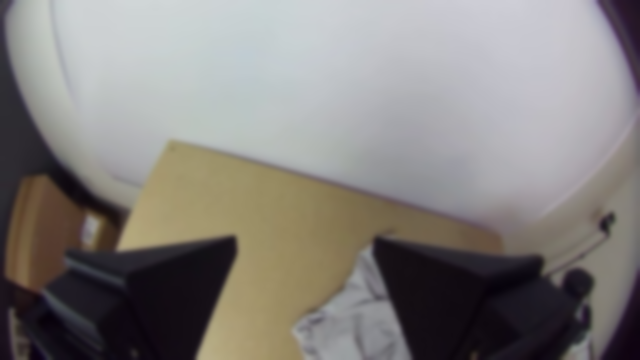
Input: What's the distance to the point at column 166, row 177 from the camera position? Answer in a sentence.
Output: It's 44.2 cm away.
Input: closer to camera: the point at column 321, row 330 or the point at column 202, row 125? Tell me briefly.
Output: Looks like the point at column 321, row 330.
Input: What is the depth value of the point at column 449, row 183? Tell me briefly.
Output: 53.0 cm from the camera.
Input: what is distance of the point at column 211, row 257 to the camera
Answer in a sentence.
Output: It's about 8.0 cm away.
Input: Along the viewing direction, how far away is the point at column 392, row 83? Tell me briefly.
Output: Roughly 34.0 cm from the viewpoint.
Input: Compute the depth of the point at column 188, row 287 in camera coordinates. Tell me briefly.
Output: 6.2 cm.
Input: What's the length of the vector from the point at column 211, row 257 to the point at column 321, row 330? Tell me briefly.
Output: Somewhere around 38.2 cm.
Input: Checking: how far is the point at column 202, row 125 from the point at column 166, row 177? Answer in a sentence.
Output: My estimate is 14.1 cm.
